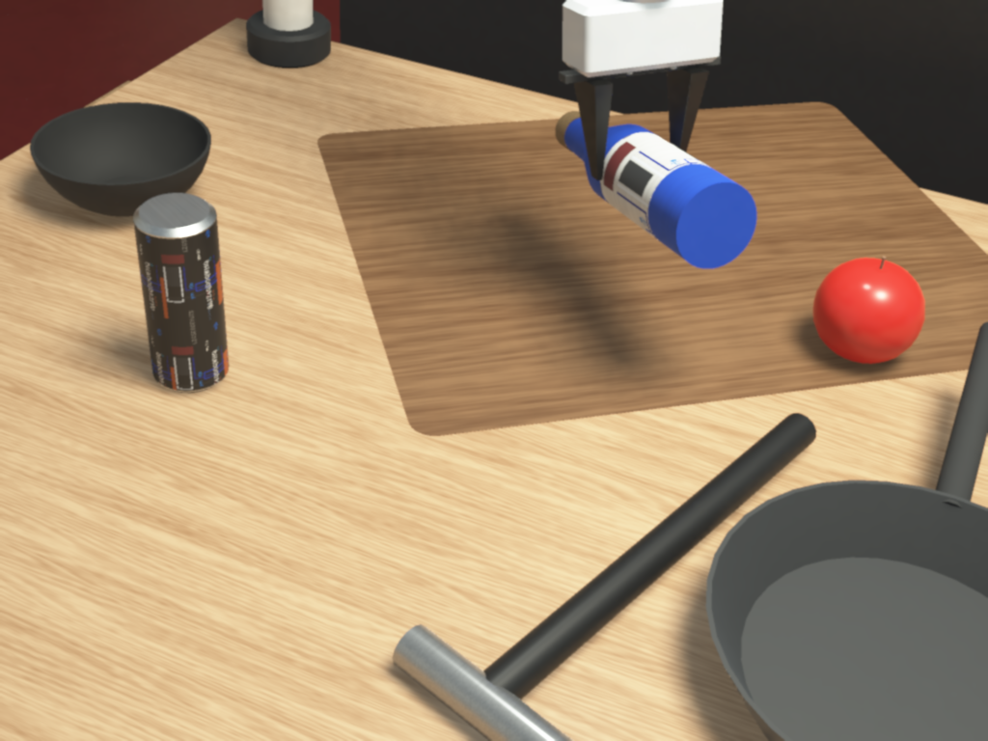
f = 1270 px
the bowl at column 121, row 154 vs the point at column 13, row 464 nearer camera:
point at column 13, row 464
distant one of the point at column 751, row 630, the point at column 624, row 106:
point at column 624, row 106
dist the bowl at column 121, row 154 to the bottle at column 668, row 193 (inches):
21.0
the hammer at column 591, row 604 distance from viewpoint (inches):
28.4
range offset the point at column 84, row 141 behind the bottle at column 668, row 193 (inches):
10.7
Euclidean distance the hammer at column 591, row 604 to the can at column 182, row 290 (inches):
13.3
